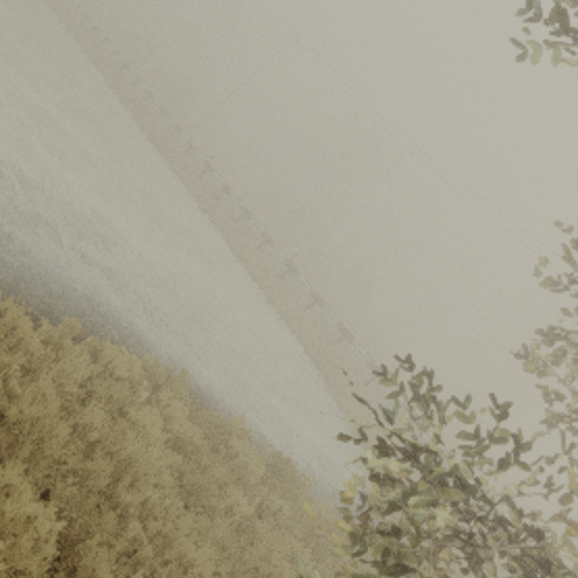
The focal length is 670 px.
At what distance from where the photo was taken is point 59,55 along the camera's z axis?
98.1 ft

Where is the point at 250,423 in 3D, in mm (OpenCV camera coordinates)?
(-860, 2397, 13488)

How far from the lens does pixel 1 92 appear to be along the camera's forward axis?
16.1 meters

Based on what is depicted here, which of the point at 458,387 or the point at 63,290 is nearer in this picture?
the point at 63,290

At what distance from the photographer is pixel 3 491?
541 centimetres

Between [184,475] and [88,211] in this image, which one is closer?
[184,475]

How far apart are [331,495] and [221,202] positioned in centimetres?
2094

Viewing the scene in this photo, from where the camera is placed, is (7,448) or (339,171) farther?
(339,171)

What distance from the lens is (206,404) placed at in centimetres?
1204

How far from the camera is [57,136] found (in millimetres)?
17827

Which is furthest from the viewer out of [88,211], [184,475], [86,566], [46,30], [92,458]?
[46,30]

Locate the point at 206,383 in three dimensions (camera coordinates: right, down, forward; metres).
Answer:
(-1.63, 1.64, 12.91)

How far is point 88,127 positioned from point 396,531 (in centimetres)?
1981

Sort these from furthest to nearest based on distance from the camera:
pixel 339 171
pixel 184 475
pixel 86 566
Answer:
pixel 339 171
pixel 184 475
pixel 86 566

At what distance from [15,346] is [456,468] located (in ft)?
14.8

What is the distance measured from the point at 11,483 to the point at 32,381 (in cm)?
197

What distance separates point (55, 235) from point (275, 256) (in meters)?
22.7

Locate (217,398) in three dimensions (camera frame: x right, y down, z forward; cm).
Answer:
(-142, 187, 1281)

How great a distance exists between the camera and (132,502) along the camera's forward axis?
23.1 feet

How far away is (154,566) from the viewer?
6.70 meters
